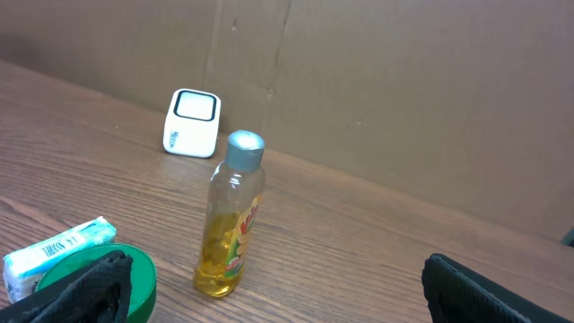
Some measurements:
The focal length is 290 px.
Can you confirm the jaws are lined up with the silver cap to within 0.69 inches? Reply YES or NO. NO
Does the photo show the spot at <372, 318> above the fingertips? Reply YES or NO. NO
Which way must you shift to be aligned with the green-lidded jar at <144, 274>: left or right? Left
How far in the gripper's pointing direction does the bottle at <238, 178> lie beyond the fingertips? 5 inches
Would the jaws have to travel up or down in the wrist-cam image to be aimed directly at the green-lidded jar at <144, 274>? Down
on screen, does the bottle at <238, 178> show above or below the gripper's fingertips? Above
